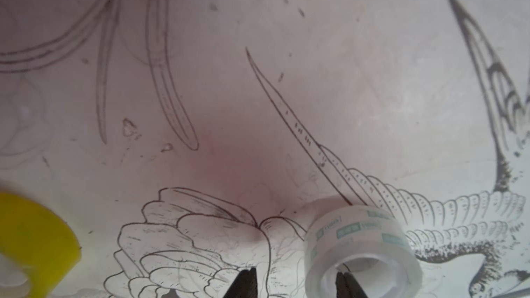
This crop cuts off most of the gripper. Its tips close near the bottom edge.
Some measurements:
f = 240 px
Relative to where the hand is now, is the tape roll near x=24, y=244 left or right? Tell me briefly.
Left.

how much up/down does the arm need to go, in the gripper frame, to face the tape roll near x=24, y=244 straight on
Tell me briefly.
It's 1.5 cm up.

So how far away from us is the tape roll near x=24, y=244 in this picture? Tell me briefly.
That's 9.2 cm.

